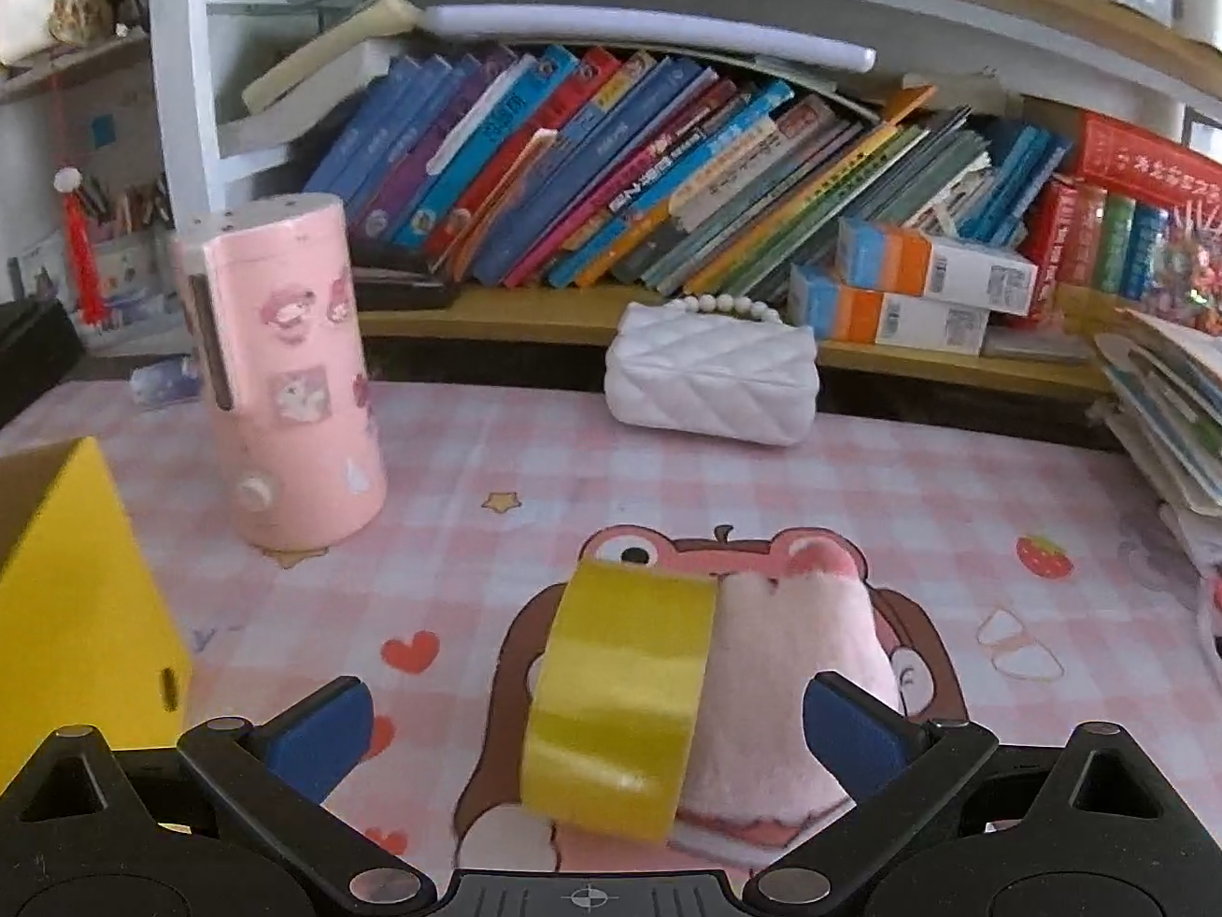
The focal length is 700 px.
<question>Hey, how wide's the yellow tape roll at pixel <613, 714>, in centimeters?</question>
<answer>~4.2 cm.</answer>
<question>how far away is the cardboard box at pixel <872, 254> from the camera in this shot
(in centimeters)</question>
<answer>~42.3 cm.</answer>
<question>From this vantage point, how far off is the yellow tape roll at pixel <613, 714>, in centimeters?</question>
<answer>~17.5 cm.</answer>
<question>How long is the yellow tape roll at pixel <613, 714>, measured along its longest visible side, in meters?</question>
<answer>~0.078 m.</answer>
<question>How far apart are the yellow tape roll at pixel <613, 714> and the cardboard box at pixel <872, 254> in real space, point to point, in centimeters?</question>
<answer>~38.3 cm.</answer>
